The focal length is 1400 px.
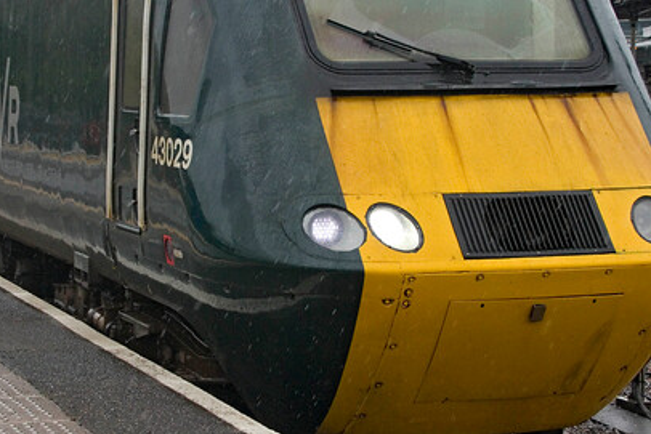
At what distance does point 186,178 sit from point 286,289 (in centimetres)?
91

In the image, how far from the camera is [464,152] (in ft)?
19.8

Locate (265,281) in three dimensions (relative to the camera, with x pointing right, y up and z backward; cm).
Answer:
(-25, -27, -589)

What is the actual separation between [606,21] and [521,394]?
195cm

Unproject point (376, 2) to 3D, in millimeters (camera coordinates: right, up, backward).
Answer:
(236, 1005, -6532)

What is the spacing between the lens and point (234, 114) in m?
6.19

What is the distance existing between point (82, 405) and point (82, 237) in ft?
6.32

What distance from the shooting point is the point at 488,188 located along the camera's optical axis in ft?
19.4

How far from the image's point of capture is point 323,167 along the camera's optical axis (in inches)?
231

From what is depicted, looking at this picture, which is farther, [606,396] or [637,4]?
[637,4]

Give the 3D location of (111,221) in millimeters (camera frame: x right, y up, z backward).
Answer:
(-1156, -26, -7528)

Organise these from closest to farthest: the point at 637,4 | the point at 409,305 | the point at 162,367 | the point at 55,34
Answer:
the point at 409,305
the point at 162,367
the point at 55,34
the point at 637,4

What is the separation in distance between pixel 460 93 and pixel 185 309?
165 centimetres

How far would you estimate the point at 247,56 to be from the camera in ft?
20.6

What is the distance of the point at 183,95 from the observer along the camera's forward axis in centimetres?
660

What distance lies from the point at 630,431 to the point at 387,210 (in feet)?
12.0

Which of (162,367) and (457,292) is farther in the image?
(162,367)

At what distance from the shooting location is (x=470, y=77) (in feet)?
20.8

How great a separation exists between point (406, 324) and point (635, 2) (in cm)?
4603

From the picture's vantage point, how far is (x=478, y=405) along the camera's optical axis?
6.15m

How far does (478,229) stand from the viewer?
19.0 ft

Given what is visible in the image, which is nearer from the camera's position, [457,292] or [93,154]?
[457,292]

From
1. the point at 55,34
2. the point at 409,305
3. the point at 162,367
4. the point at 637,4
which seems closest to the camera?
the point at 409,305
